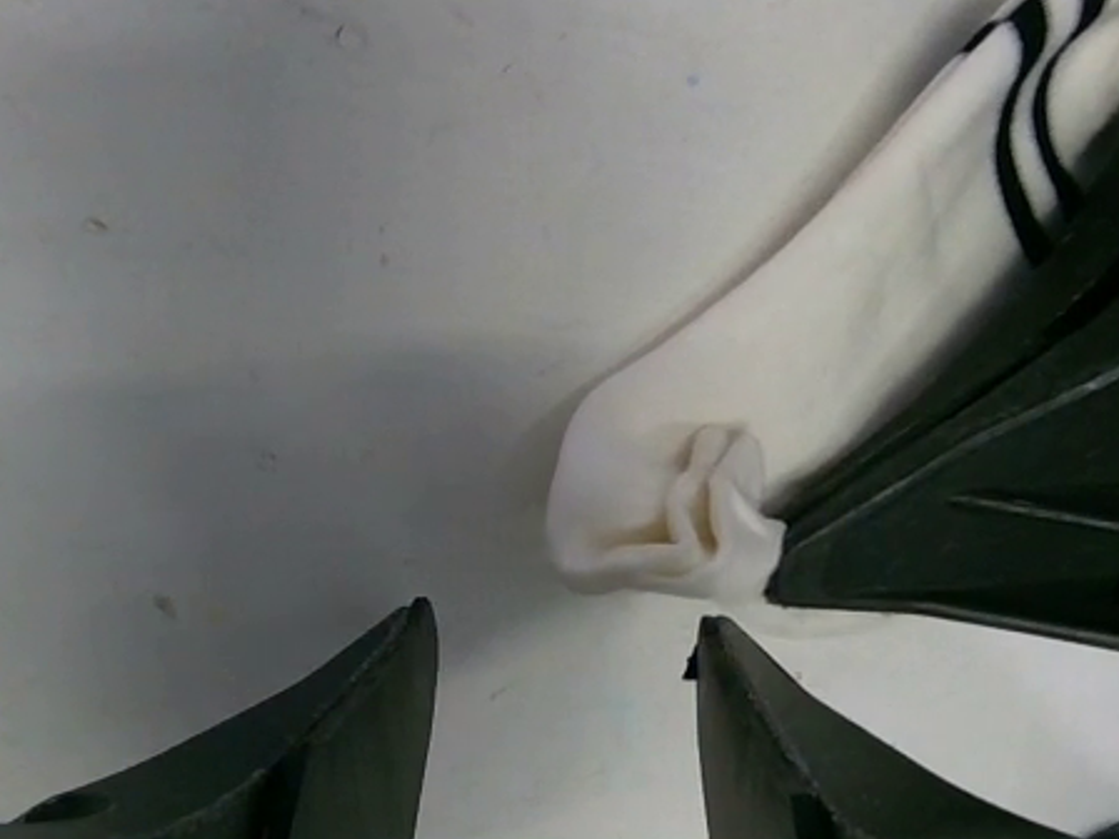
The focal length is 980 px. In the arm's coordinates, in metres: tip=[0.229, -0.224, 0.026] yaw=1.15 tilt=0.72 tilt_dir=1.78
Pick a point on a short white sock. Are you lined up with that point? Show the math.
Short white sock: pixel (683, 450)
Where the gripper would land, going straight down: (499, 578)
Gap right in the picture ≈ 0.035 m
Gap up in the picture ≈ 0.016 m
Picture right, in the arm's axes = (cos(yaw), sin(yaw)) = (cos(1.15), sin(1.15)) = (0.408, 0.913)
Picture up, in the arm's axes = (-sin(yaw), cos(yaw)) = (-0.913, 0.408)
Move = gap right · picture right + gap up · picture up = 0.035 · (0.408, 0.913) + 0.016 · (-0.913, 0.408) = (0.000, 0.038) m
Target = tip + move = (0.229, -0.224) + (0.000, 0.038) = (0.229, -0.186) m
Distance to move = √(0.000² + 0.038²) = 0.038 m
Lined up (within 0.02 m)? 0.038 ≥ 0.02, so no
